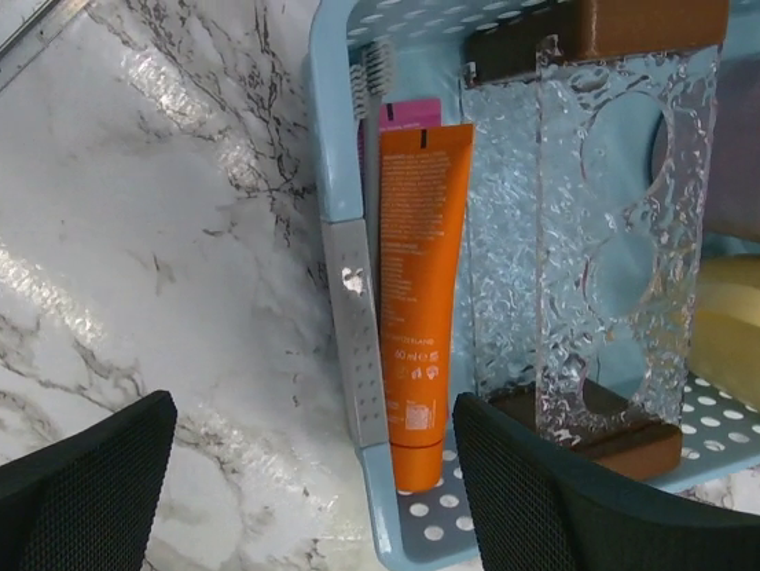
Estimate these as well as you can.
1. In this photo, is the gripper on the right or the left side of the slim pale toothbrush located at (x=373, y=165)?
left
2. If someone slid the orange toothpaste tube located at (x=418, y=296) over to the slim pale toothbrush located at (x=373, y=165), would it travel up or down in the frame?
up
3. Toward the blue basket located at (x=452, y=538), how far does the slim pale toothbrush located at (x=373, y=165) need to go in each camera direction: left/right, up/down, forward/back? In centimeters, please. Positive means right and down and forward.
+3, +16, +0
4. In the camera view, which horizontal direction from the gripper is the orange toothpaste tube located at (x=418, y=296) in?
right
